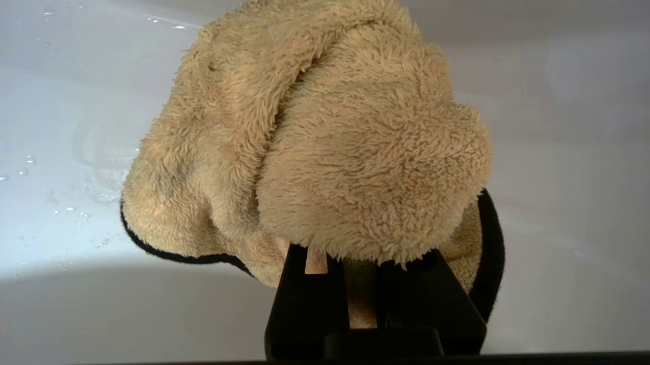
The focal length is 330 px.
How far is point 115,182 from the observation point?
0.963 ft

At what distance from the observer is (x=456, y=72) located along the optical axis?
252 mm

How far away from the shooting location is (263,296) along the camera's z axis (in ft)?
0.961

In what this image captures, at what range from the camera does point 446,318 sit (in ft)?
0.233

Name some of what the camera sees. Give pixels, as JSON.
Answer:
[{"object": "mustard-yellow towel", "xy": [315, 132]}, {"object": "basin floor", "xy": [61, 168]}]

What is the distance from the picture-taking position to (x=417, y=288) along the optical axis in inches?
3.09
